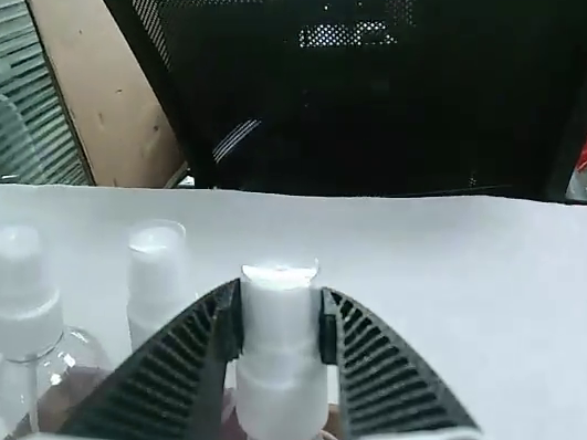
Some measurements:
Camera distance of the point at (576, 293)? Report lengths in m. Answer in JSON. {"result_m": 0.339}
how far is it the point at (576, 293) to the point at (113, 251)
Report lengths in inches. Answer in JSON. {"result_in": 14.0}
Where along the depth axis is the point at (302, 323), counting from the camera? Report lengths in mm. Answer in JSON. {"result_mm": 132}
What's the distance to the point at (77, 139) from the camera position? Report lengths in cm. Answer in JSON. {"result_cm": 114.6}
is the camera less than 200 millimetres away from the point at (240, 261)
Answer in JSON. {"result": false}
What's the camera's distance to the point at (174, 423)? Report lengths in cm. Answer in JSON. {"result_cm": 8.6}
